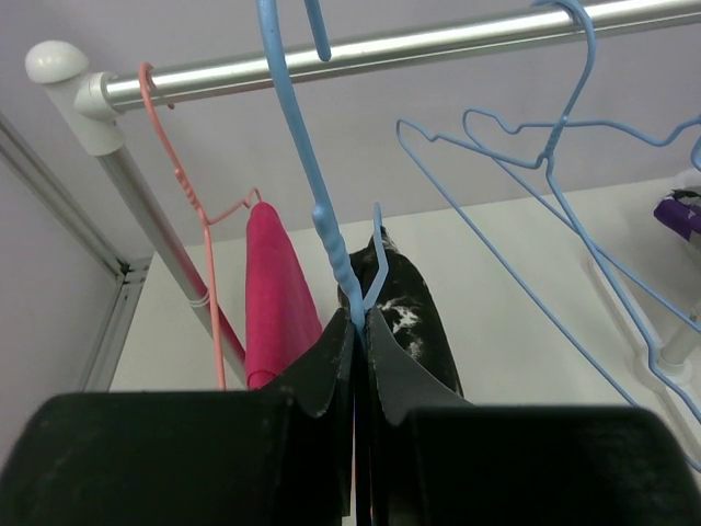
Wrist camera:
Straight-line distance, the spot at pixel [36, 94] to the spot at pixel [583, 141]? In inches, please. Roughly is fine. Digits only.
33
Depth estimate for the spot at pixel [2, 364], please. In inches, please. Roughly is fine. Digits only.
23
Now find how far the spot at pixel [556, 182] is from the spot at pixel [163, 439]. In inches, please. Roughly is fine. Digits only.
33
Check whether the distance from the camera to the spot at pixel [163, 439] exceeds 2.6 inches.
no
Camera-wise, the spot at pixel [367, 230] or the spot at pixel [253, 77], which is closer?
spot at pixel [253, 77]
dist the spot at pixel [367, 230] to the spot at pixel [253, 77]? In inches, please. Roughly is fine. Digits only.
22
